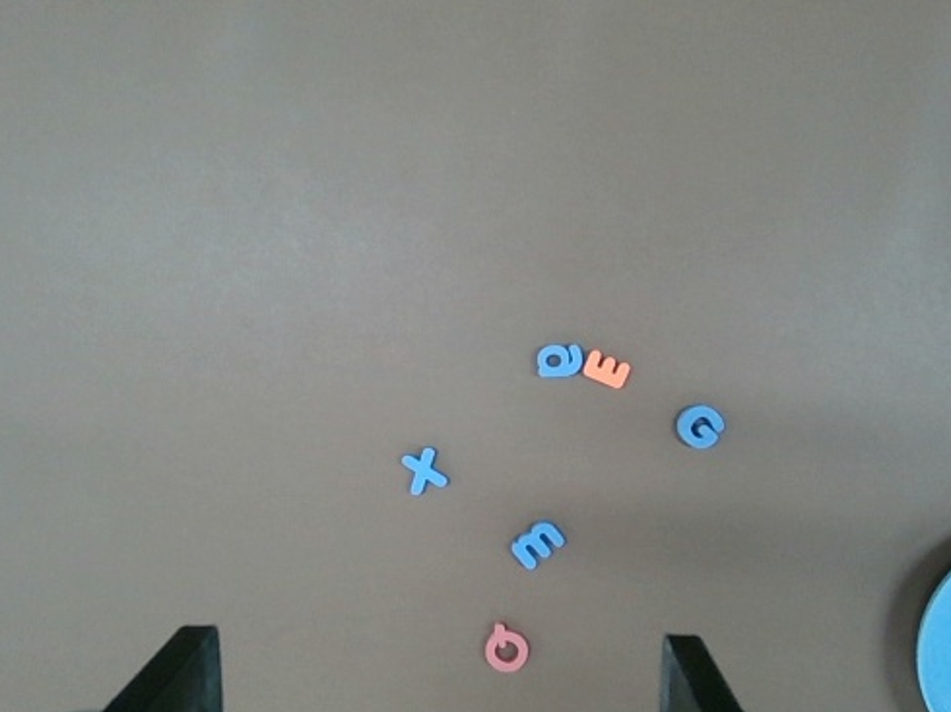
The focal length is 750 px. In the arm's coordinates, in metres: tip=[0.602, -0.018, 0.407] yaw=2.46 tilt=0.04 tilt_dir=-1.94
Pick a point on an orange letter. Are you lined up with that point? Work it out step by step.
Orange letter: pixel (610, 373)
Spot straight below the gripper: (484, 442)
Error right in the picture ~ 0.096 m
Error up in the picture ~ 0.051 m
Picture right, in the arm's axes = (cos(yaw), sin(yaw)) = (cos(2.46), sin(2.46)) = (-0.777, 0.630)
Picture up, in the arm's axes = (-sin(yaw), cos(yaw)) = (-0.630, -0.777)
Move = error right * picture right + error up * picture up = 0.096 * (-0.777, 0.630) + 0.051 * (-0.630, -0.777) = (-0.107, 0.021) m
Target = tip + move = (0.602, -0.018) + (-0.107, 0.021) = (0.495, 0.003) m
Distance to move = sqrt((-0.107)**2 + 0.021**2) = 0.109 m
Lined up (within 0.02 m)? 0.109 >= 0.02, so no
